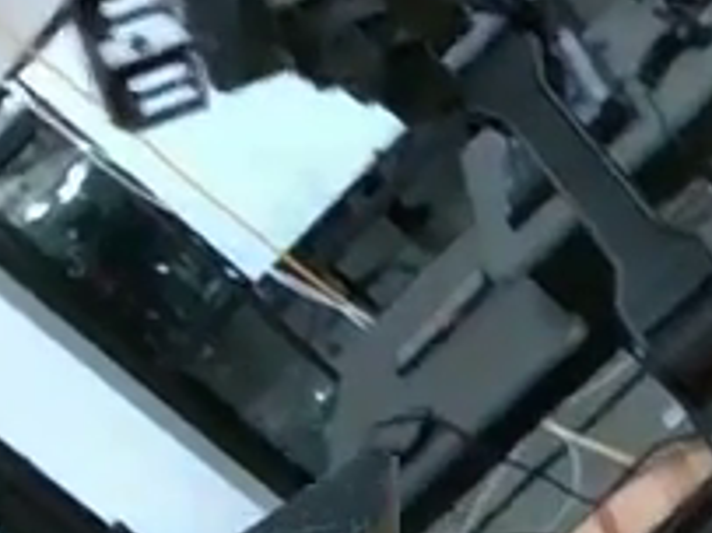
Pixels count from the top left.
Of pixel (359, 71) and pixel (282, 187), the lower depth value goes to pixel (359, 71).
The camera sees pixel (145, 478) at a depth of 3.70 meters.
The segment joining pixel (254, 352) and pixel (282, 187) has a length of 0.57 meters.
